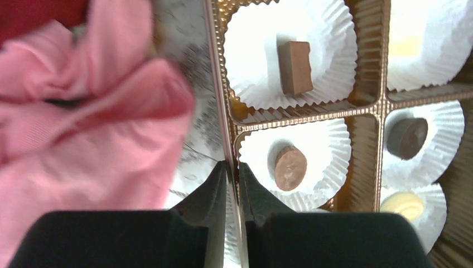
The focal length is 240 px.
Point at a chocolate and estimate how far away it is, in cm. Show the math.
Pixel: (293, 50)
Edge pixels: (293, 41), (297, 94)
Span in the image = sqrt((297 - 293)**2 + (94 - 41)**2) = 53 px
Real span ~ 3.3 cm
Distance = focal length * real span / span in the image = 240 * 3.3 / 53 = 14.9 cm
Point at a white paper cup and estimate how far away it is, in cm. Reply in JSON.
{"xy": [312, 22], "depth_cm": 15.4}
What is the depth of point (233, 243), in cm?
20.8
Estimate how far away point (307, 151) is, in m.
0.18
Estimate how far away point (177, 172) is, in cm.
19.2
